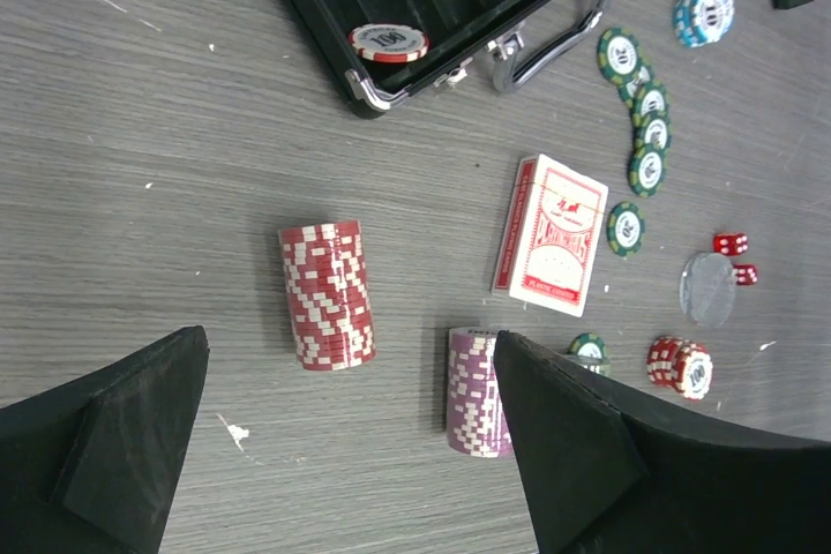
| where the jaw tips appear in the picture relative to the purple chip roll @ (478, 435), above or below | Above. |
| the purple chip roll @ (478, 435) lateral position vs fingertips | Right 7.0 centimeters. |
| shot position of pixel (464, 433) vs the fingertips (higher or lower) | Lower. |
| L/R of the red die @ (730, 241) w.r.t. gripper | Right. |
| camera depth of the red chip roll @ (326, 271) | 22.7 centimeters. |
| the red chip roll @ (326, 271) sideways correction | Left 1.1 centimeters. |
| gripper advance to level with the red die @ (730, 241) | 20.5 centimeters. |
